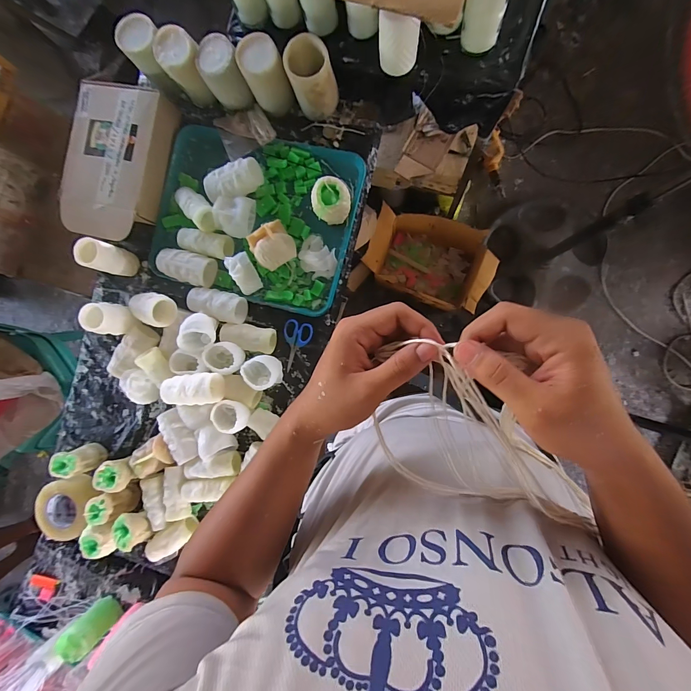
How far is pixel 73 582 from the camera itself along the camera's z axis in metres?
0.790

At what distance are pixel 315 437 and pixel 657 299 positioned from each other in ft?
4.859

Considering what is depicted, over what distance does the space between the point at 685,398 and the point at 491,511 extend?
1.483 meters

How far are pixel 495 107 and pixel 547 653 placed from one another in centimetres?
79.5

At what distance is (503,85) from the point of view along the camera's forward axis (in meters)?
0.606

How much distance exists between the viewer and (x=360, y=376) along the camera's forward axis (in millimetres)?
255

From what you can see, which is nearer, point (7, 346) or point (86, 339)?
point (86, 339)

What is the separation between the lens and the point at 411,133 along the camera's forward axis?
3.168 feet

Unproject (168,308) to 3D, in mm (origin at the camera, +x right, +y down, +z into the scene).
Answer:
(-369, -78, 699)

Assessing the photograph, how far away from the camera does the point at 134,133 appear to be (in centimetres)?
70.6

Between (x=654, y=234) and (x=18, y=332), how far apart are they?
2.199 meters

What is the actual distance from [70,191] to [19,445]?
86.1 centimetres

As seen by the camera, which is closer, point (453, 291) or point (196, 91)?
point (196, 91)

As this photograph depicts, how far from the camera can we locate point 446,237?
1.240 meters

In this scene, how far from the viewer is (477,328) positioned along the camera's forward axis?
237 millimetres

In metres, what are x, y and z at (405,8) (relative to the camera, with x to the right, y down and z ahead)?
(0.090, -0.503, 0.501)

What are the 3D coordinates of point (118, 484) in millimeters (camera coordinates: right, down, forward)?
(-481, 296, 712)

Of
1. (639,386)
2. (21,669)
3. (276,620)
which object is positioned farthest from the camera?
(639,386)

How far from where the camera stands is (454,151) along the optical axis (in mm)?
958

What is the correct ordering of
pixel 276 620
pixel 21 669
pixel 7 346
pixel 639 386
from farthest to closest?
pixel 639 386
pixel 7 346
pixel 21 669
pixel 276 620

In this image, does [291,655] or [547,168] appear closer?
[291,655]

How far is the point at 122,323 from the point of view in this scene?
0.717 meters

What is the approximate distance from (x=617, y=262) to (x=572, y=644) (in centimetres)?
146.4
